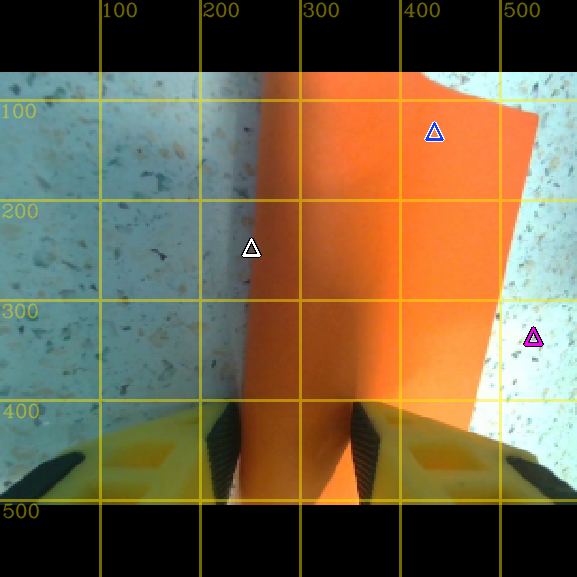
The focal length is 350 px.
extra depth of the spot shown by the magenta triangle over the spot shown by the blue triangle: 4 cm
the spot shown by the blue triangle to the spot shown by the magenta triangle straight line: 9 cm
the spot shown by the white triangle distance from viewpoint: 8 cm
